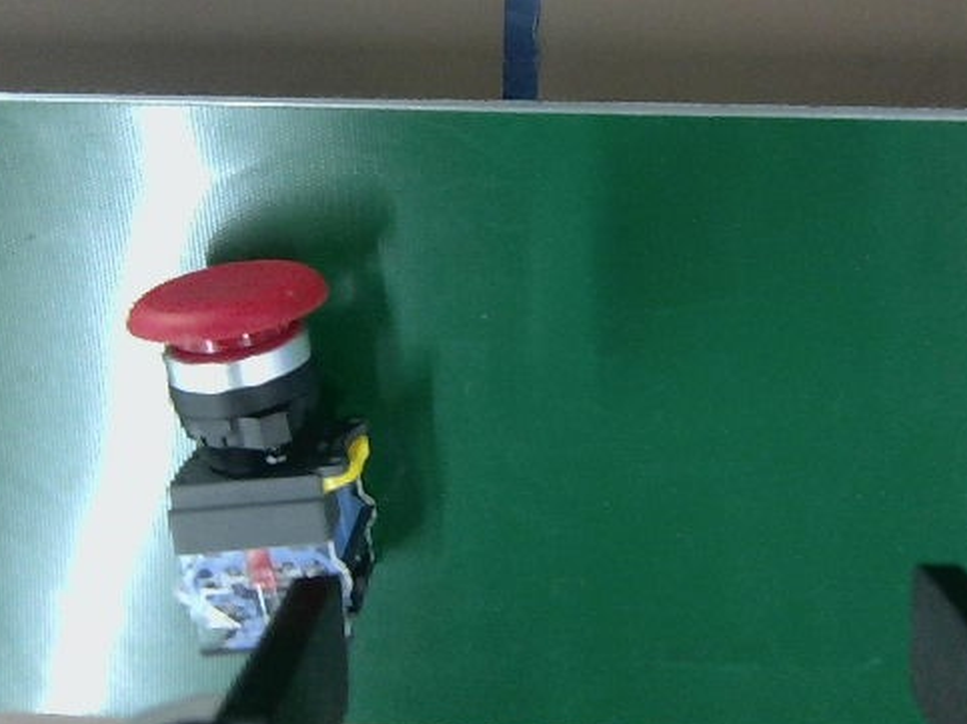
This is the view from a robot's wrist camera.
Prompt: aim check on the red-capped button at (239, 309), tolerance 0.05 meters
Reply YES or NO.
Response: NO

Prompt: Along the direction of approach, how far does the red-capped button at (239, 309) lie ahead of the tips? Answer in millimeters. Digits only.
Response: 27

